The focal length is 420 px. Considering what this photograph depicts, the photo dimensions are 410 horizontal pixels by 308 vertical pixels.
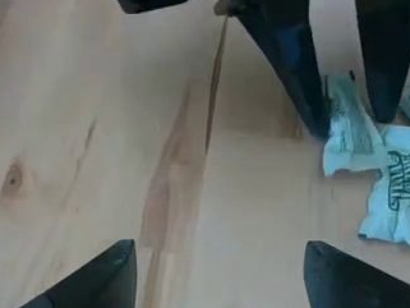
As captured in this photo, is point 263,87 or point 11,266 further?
point 263,87

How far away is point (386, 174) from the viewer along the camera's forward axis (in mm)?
189

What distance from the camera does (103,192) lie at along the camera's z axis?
0.179 m

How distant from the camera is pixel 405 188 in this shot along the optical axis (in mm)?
181

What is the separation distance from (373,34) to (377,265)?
106 millimetres

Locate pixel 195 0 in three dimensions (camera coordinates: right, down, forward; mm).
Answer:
(-6, -86, 241)

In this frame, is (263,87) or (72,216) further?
(263,87)

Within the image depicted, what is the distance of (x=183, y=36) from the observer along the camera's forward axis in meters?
0.228

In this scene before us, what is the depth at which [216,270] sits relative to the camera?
16.6 centimetres

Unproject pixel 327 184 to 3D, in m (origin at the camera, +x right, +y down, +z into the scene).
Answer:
(0.055, 0.014, 0.189)

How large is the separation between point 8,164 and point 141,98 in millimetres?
70

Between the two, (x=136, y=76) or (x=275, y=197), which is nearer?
(x=275, y=197)

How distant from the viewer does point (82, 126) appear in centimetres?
19.5

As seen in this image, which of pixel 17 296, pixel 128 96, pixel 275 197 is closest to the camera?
pixel 17 296

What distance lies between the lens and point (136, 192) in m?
0.180

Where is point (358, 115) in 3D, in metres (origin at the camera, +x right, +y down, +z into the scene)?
(0.072, -0.018, 0.199)

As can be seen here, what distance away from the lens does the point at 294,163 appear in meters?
0.194

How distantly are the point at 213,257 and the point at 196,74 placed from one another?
0.095 meters

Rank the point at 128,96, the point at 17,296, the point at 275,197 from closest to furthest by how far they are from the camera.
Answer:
the point at 17,296 → the point at 275,197 → the point at 128,96

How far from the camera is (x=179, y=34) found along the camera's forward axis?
0.228 m

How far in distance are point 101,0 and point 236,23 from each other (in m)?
0.077

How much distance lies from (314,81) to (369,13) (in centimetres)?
4.7

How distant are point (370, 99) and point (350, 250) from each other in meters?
0.076
